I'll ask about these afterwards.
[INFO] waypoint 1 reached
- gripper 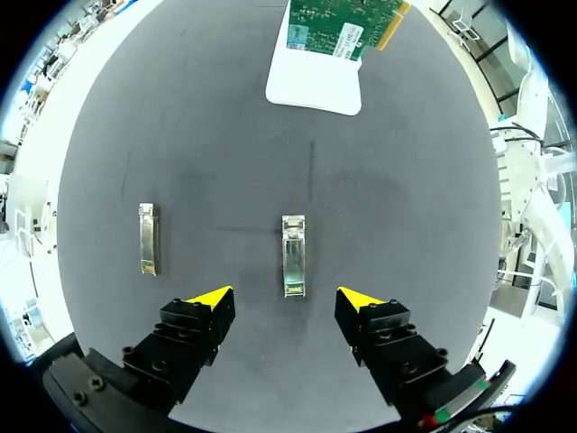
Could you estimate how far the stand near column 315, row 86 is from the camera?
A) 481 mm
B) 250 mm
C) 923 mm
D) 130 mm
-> D) 130 mm
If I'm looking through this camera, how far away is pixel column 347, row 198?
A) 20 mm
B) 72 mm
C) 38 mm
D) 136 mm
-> D) 136 mm
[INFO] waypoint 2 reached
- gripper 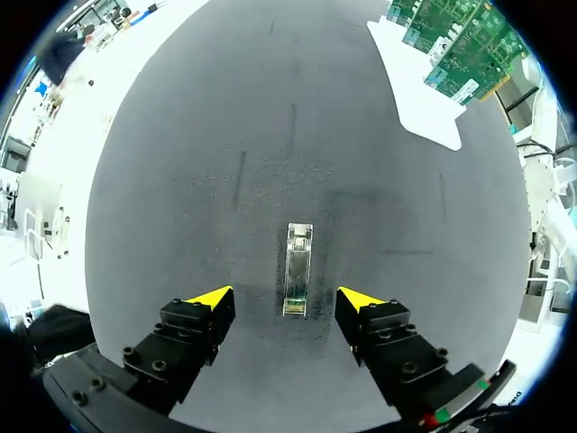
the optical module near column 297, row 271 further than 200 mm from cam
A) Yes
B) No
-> B) No
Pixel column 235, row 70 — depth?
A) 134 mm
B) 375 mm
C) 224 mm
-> A) 134 mm
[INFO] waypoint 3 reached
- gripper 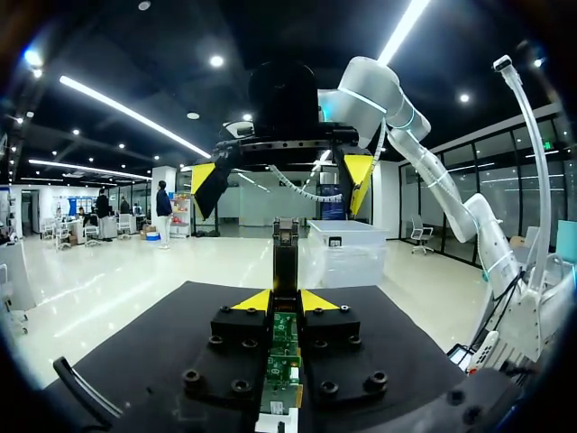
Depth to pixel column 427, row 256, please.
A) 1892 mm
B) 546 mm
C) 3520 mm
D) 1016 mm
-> C) 3520 mm
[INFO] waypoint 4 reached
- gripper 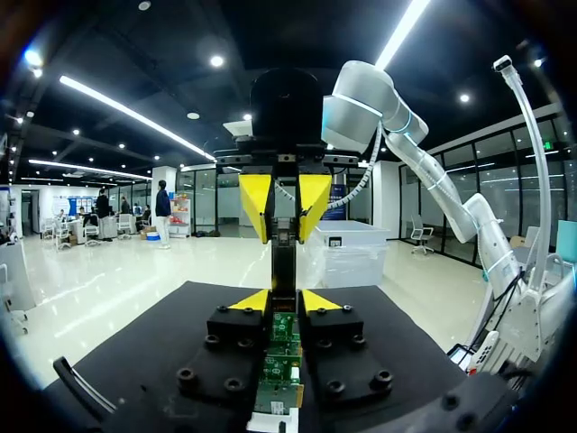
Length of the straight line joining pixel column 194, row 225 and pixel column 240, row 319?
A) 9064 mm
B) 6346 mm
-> B) 6346 mm
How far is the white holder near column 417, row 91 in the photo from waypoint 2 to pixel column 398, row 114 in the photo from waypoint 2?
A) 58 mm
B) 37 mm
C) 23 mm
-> A) 58 mm
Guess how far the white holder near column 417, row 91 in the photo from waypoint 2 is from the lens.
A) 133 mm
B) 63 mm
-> A) 133 mm
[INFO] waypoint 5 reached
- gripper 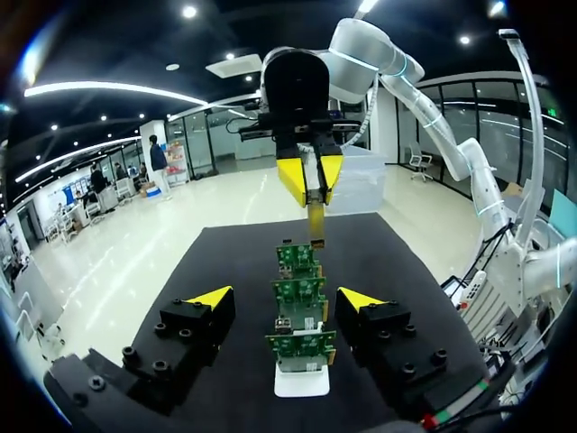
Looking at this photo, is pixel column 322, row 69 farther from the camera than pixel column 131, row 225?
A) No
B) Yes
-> A) No
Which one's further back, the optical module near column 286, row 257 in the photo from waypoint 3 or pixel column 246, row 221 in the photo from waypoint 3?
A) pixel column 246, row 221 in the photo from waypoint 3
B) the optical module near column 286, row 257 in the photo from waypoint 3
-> A) pixel column 246, row 221 in the photo from waypoint 3
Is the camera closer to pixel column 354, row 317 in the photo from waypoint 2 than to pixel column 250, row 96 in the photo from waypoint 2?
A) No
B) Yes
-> B) Yes
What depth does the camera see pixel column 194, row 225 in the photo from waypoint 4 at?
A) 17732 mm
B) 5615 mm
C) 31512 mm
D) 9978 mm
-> B) 5615 mm
